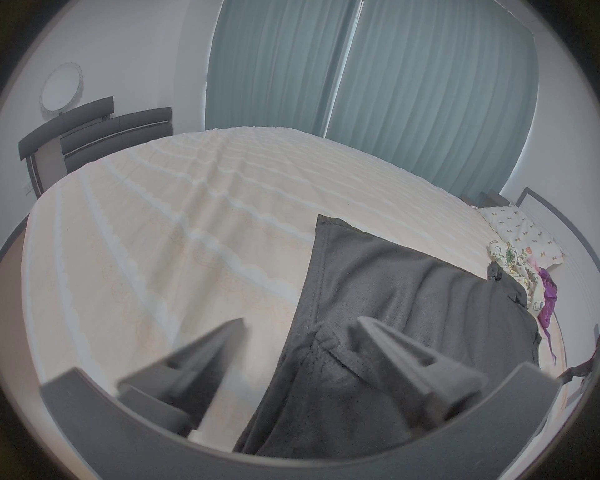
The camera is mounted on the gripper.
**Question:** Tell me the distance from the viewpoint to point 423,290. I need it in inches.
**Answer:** 6.1 in

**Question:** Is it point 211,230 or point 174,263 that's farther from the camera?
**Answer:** point 211,230

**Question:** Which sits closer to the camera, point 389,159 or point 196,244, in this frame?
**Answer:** point 196,244

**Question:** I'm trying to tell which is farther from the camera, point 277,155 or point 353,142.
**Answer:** point 353,142

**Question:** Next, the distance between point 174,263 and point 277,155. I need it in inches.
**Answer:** 15.6 in

